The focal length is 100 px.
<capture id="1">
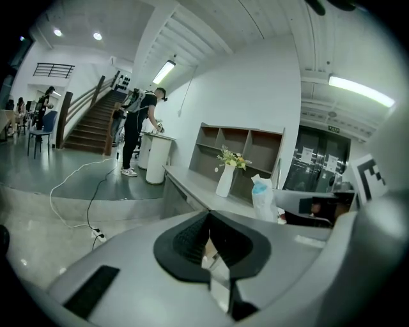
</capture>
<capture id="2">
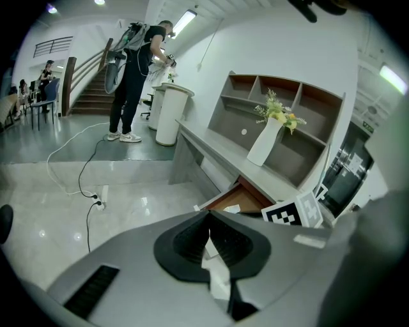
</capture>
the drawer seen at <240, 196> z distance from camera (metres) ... 0.39
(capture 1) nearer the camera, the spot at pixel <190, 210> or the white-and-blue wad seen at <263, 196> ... white-and-blue wad seen at <263, 196>
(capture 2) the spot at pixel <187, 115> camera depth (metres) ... 1.46
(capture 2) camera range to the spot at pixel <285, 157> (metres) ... 0.52
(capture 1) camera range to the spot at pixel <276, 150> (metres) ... 0.65
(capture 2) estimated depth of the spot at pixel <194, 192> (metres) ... 1.12
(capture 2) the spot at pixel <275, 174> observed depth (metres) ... 0.45
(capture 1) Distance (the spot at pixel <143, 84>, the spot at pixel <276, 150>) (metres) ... 4.41
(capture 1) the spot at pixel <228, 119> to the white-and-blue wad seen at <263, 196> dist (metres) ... 1.05
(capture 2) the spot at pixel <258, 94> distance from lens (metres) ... 0.59
